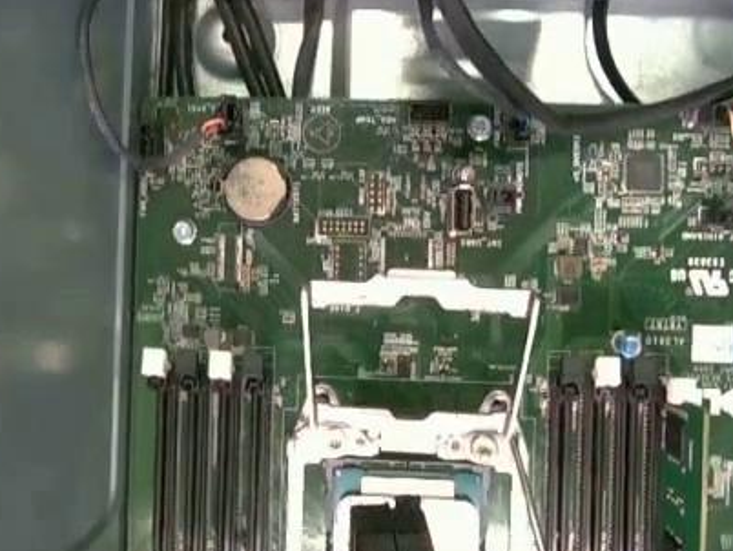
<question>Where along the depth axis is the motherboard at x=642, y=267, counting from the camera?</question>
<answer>23 cm</answer>
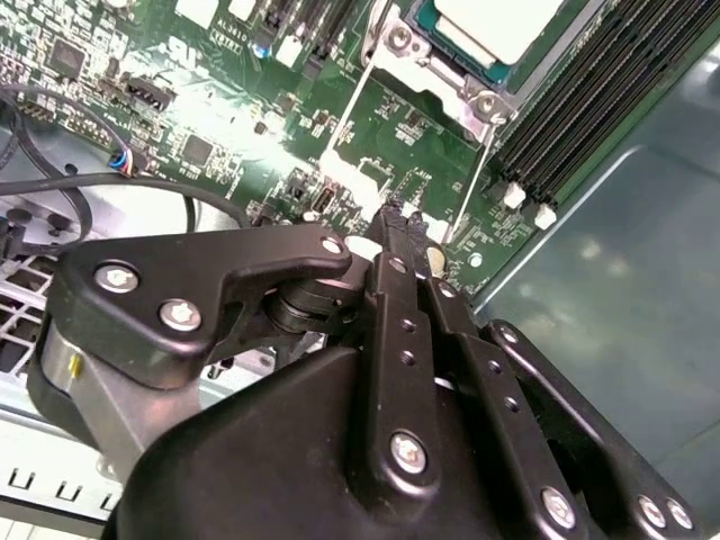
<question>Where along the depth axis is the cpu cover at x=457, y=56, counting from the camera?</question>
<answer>18 cm</answer>
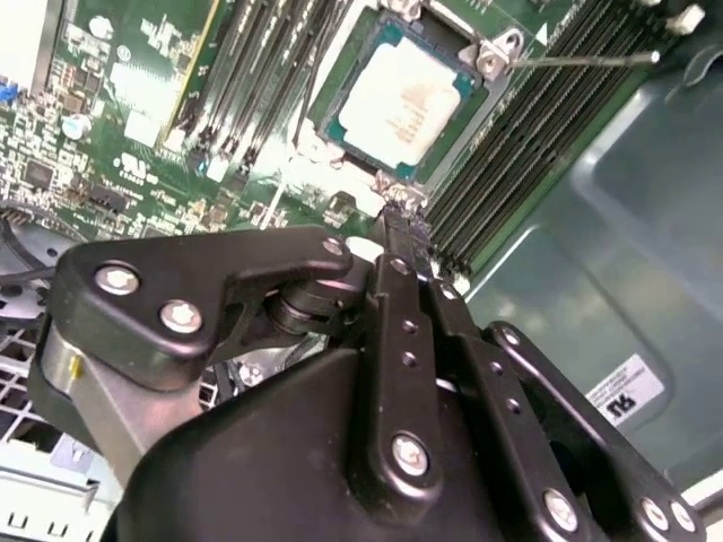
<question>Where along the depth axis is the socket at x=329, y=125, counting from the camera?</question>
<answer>20 cm</answer>
